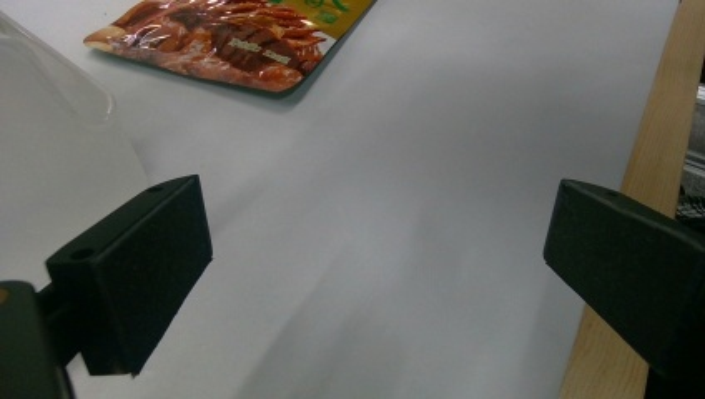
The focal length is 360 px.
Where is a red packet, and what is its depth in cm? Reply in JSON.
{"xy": [225, 42], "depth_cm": 24.0}
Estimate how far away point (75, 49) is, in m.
0.253
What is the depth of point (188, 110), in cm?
21.4
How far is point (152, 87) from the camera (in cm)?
22.7
